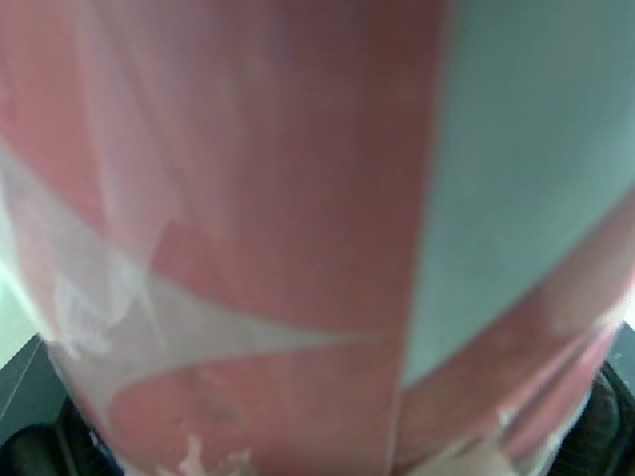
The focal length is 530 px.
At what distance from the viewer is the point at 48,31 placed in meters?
0.042

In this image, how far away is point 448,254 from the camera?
4.7 centimetres

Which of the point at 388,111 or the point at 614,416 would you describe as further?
the point at 614,416

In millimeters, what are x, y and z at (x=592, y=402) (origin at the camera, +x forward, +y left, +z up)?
(67, -34, -20)

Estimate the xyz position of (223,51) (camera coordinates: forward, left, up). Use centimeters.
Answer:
(3.9, 0.7, 1.4)

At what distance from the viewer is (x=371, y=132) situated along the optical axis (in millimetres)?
41

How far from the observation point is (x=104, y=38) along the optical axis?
40mm

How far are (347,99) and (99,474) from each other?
0.194ft

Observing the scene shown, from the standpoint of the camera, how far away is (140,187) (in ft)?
0.147

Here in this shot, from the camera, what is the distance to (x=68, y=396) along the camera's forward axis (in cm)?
6.3

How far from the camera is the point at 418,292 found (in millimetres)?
48

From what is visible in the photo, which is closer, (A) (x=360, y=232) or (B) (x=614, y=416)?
(A) (x=360, y=232)

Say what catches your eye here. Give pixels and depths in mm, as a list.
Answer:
- tube (256, 183): 43 mm

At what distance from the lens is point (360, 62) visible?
0.128 ft

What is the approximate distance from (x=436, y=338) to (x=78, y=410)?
0.144ft

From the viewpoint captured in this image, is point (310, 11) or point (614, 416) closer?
point (310, 11)

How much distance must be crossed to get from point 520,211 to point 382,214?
1.3 cm
